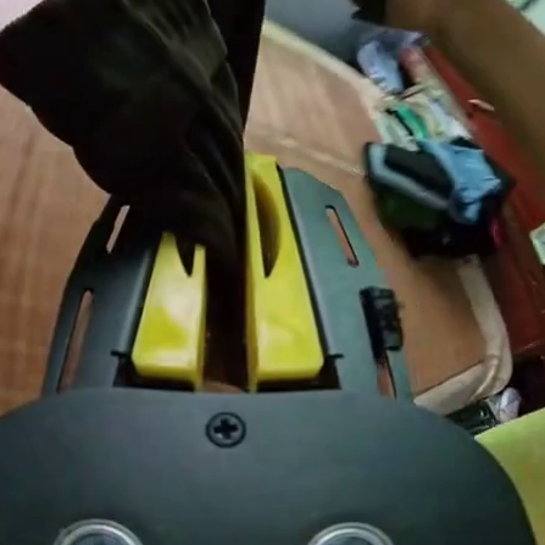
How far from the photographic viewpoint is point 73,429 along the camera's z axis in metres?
0.050

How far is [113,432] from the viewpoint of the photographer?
52mm

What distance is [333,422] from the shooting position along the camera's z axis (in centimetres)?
5.8

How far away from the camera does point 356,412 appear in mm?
59

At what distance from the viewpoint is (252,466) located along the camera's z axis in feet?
0.173

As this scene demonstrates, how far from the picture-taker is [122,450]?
0.050 m

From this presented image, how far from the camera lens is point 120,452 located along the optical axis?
0.164 feet

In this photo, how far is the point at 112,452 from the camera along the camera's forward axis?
50mm

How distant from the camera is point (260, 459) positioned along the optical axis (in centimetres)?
5.3
